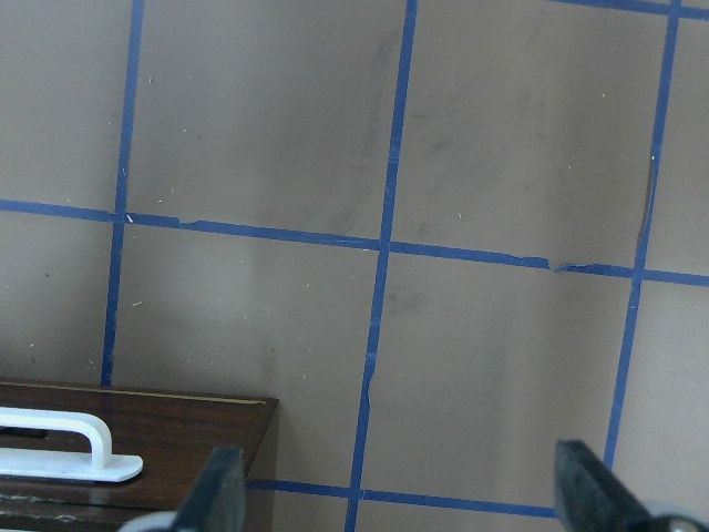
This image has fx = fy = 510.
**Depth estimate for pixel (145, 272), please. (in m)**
~0.474 meters

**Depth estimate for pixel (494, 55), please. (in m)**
~0.461 meters

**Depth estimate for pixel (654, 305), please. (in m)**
~0.479 meters

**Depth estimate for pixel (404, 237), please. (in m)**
~0.473 meters

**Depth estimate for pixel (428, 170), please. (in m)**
~0.469 meters

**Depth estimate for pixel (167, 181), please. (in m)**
~0.468 meters

